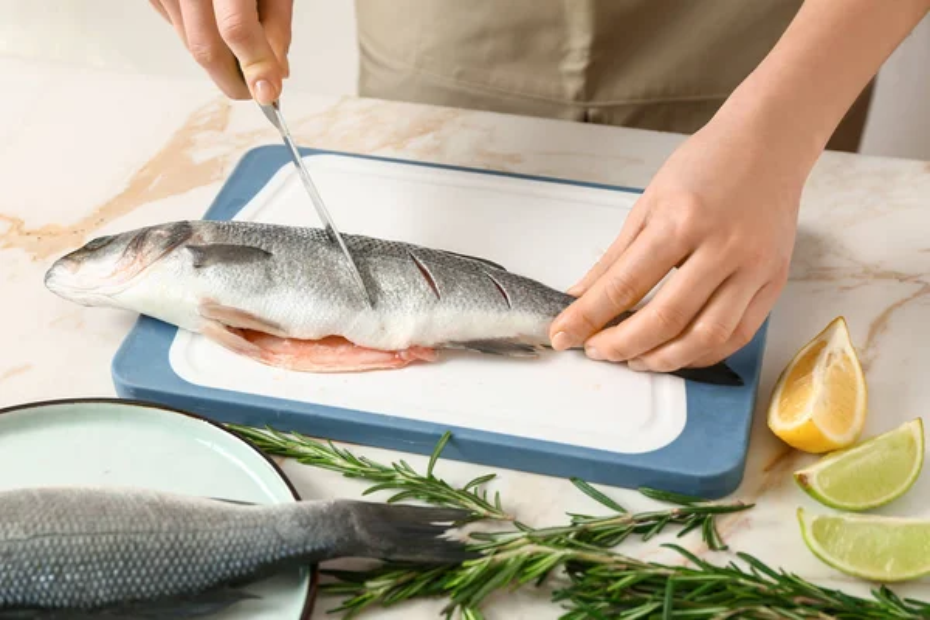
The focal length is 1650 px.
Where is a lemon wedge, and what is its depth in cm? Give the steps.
Position in the image: (820, 394)
Edge pixels: (805, 450), (842, 318)
Size in pixels = √((842 - 805)² + (450 - 318)²) = 137 px
Actual size ≈ 6.2 cm
Distance from the camera = focal length × actual size / size in pixels = 1650 × 6.2 / 137 = 74.7 cm
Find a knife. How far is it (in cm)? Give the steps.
Position in the image: (313, 192)
Edge pixels: (268, 104), (372, 306)
Size in pixels = √((372 - 268)² + (306 - 104)²) = 227 px
Actual size ≈ 11.3 cm
Distance from the camera = focal length × actual size / size in pixels = 1650 × 11.3 / 227 = 82.1 cm
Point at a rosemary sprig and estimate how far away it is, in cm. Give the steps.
Position in the image: (382, 471)
Edge pixels: (227, 425), (512, 518)
Size in pixels = √((512 - 227)² + (518 - 425)²) = 300 px
Actual size ≈ 13.4 cm
Distance from the camera = focal length × actual size / size in pixels = 1650 × 13.4 / 300 = 73.7 cm
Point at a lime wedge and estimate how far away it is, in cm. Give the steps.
Position in the image: (867, 470)
Edge pixels: (808, 493), (923, 447)
Size in pixels = √((923 - 808)² + (493 - 447)²) = 124 px
Actual size ≈ 5.4 cm
Distance from the camera = focal length × actual size / size in pixels = 1650 × 5.4 / 124 = 71.9 cm
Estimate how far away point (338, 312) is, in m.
0.794
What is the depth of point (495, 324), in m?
0.794
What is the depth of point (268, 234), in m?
0.818
